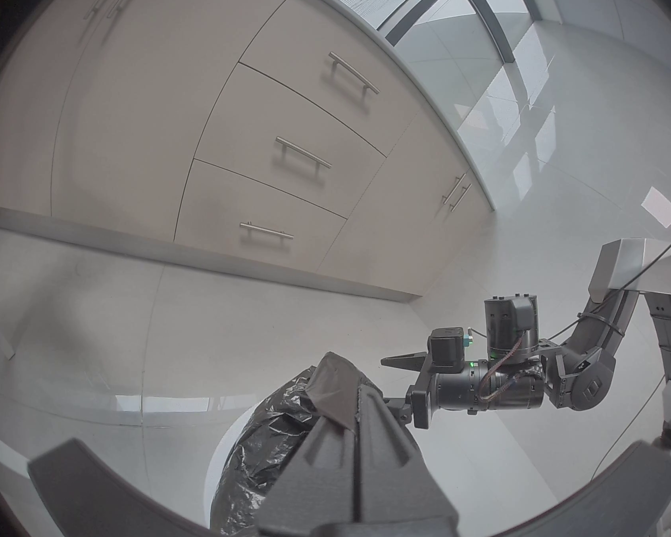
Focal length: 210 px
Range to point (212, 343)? It's 0.433 meters away.
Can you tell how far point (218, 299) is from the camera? 0.552 meters.
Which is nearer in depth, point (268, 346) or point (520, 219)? Point (268, 346) is in front.
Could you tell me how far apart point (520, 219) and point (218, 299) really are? I'd say 1.359 meters.
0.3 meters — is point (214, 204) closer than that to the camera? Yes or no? No
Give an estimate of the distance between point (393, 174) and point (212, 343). They're about 0.686 meters apart.
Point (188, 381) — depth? 0.331 meters from the camera.
